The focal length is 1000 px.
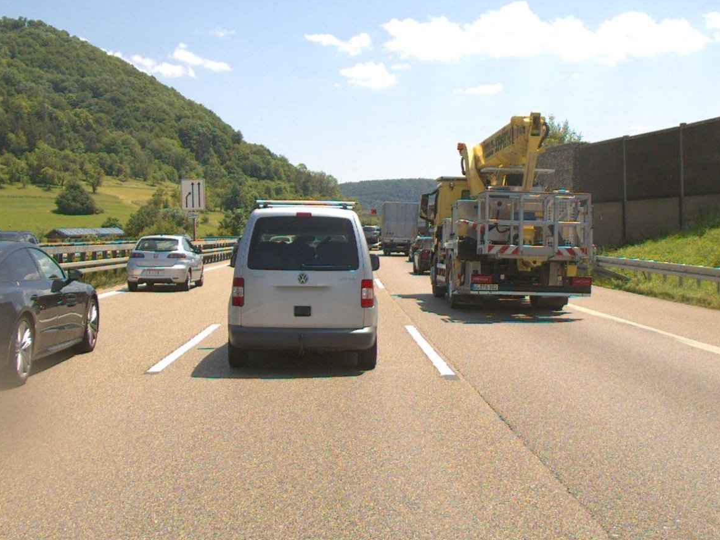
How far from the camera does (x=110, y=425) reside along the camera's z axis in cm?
814

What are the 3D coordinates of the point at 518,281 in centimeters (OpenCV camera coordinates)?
(315, 22, 1990)

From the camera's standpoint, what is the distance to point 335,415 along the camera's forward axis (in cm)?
862

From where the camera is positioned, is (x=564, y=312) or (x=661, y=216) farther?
(x=661, y=216)

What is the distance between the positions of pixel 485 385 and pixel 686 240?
2794 cm

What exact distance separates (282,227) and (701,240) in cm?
2525

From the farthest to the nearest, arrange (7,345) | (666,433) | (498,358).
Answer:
1. (498,358)
2. (7,345)
3. (666,433)

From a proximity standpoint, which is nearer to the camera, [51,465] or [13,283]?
[51,465]

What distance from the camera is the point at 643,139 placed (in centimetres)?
4398

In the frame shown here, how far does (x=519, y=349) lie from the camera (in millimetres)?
13979

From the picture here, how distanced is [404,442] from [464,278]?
1318 centimetres

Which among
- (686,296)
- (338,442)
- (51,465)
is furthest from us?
(686,296)

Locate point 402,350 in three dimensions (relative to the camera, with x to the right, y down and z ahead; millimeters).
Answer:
(569, 1031, 13429)

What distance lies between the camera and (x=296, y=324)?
10.7m

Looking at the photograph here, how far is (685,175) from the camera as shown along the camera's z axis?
4069 cm

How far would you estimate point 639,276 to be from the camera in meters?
29.2

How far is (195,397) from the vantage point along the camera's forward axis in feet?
30.7

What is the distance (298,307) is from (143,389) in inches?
73.5

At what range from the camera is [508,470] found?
21.6 feet

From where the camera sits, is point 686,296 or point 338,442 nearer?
point 338,442

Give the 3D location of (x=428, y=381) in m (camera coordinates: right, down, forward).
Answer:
(0.73, 1.13, 10.64)

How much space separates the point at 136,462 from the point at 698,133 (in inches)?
1442

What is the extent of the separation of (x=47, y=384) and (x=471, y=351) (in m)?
5.64
